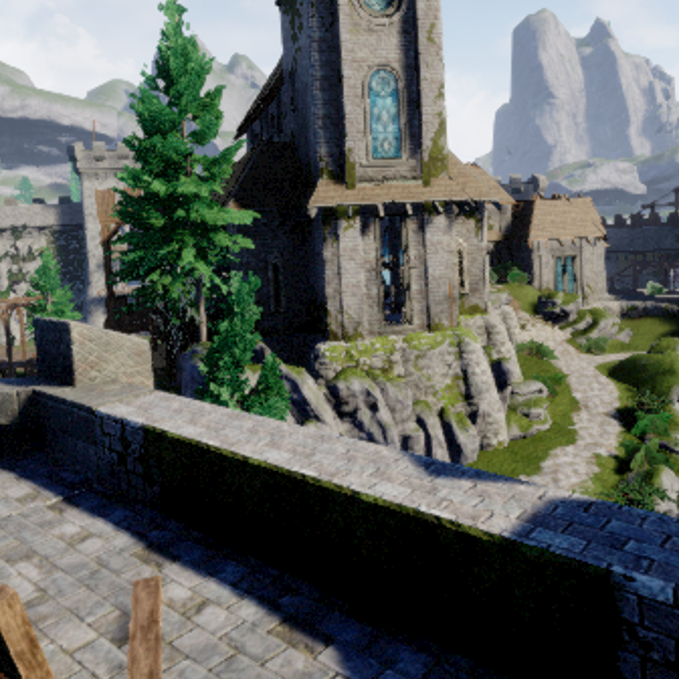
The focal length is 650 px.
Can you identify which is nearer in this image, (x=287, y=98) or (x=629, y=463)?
(x=629, y=463)

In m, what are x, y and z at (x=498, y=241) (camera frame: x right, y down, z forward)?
(12.98, -8.13, 50.79)

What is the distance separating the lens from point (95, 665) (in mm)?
5547

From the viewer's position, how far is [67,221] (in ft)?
264

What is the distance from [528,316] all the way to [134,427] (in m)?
40.6

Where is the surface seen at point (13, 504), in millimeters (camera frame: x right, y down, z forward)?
(-3992, 1952, 8790)

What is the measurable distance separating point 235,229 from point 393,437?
11.7m

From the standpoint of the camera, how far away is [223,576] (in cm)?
661

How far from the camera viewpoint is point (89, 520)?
26.8 ft

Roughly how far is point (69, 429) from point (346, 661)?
19.3 ft

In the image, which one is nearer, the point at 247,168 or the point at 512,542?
the point at 512,542

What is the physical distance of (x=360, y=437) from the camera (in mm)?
25185

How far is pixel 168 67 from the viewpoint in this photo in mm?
22765

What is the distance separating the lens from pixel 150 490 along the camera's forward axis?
8201 mm

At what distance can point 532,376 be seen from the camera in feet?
111

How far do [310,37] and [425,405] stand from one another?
15.8m

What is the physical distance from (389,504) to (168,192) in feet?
66.0

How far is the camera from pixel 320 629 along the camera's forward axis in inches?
224

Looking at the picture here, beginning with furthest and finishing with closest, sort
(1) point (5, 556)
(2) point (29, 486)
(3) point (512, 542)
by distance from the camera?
(2) point (29, 486) > (1) point (5, 556) > (3) point (512, 542)

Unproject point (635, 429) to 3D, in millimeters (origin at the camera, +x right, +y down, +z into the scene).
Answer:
(13304, 3874, 28506)

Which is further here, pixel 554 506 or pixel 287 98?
pixel 287 98

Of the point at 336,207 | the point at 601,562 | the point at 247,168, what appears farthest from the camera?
the point at 247,168

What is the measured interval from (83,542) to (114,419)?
61.0 inches
